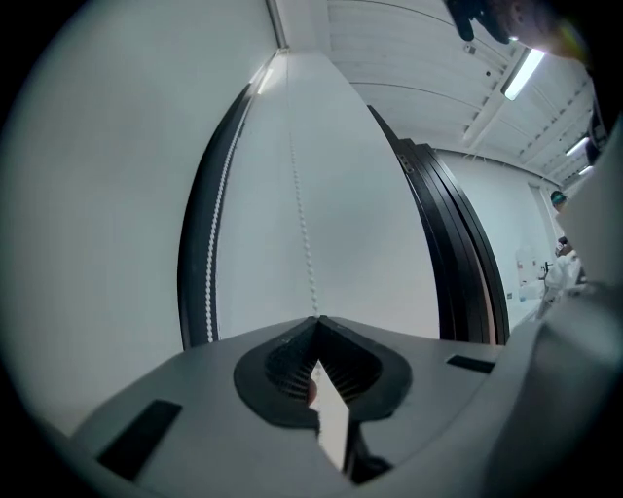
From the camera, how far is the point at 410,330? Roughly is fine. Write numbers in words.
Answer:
eleven centimetres
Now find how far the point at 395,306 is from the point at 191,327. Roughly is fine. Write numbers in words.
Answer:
twenty centimetres
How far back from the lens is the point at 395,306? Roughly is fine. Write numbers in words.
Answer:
twelve centimetres
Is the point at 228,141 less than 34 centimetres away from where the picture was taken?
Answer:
yes
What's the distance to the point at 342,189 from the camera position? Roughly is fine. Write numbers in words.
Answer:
sixteen centimetres
